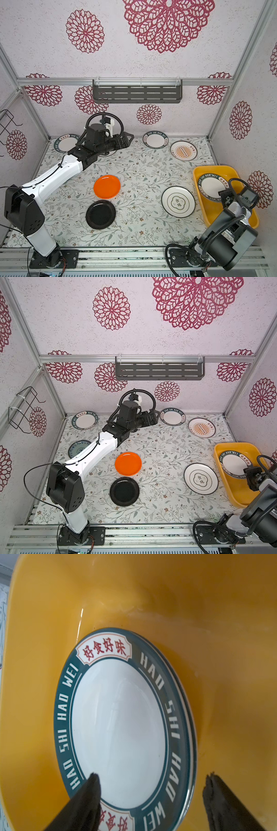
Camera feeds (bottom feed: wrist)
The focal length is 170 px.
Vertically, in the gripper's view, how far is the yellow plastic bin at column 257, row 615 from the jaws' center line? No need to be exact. Move 3 inches up.
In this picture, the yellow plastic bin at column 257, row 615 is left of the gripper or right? I'm going with right.
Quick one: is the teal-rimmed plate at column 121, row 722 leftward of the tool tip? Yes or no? Yes.
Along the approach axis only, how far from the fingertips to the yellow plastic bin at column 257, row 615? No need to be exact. About 2 inches.
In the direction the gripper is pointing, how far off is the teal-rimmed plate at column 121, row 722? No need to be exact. About 3 inches along the axis.
